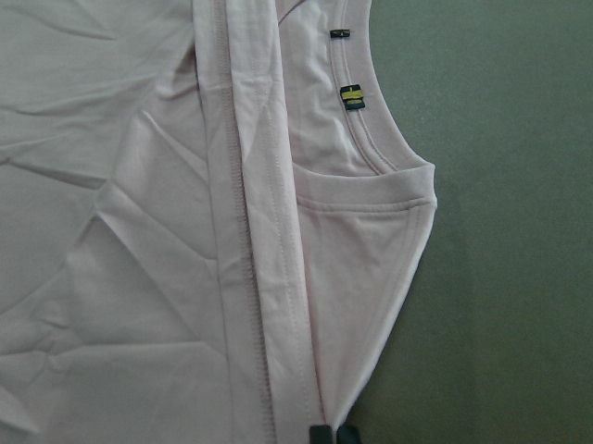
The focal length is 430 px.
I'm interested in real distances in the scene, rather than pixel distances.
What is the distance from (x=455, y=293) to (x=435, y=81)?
0.125m

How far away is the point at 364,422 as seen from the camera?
0.605 feet

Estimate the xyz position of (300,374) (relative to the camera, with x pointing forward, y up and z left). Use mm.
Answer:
(187, -67, -1)

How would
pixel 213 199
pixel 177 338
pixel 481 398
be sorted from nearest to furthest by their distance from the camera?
1. pixel 481 398
2. pixel 177 338
3. pixel 213 199

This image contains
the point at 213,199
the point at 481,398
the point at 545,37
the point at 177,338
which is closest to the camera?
the point at 481,398

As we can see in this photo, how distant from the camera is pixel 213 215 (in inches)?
8.97

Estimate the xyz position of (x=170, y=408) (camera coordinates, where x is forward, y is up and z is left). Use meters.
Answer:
(0.194, -0.085, 0.058)

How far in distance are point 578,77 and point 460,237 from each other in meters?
0.123

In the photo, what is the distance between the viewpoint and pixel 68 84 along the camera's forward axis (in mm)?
275

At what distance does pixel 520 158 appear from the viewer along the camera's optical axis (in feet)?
0.742

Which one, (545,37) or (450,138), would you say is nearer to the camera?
(450,138)

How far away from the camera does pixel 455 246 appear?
210 mm

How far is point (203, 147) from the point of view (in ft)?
0.812

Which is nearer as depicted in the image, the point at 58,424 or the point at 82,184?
the point at 58,424

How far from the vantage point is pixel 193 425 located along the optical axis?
0.190 meters

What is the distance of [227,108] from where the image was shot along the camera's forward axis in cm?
25.2

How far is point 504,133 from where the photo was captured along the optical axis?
0.763 ft

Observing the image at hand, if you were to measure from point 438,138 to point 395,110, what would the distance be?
0.098ft

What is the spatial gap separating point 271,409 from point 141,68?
219mm

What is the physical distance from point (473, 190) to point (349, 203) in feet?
0.212

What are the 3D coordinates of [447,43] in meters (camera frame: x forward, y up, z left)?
(0.260, 0.108, -0.091)

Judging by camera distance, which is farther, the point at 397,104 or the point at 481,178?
the point at 397,104

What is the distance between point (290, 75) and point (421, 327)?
16.5 centimetres
